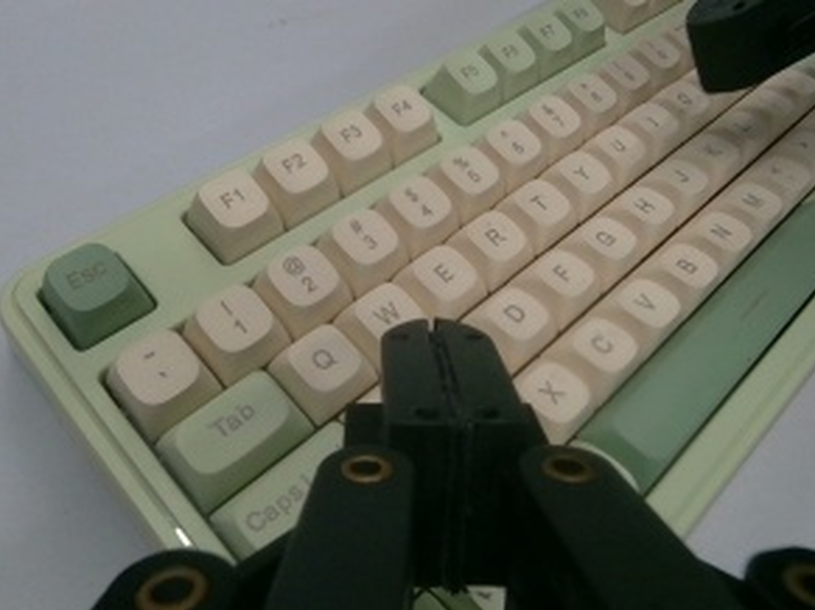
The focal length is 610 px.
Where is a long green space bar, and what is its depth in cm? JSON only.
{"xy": [648, 421], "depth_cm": 13.2}
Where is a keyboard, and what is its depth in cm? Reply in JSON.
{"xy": [656, 228], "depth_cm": 16.3}
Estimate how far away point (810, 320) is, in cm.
15.7
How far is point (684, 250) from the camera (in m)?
0.159
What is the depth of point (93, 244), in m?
0.133
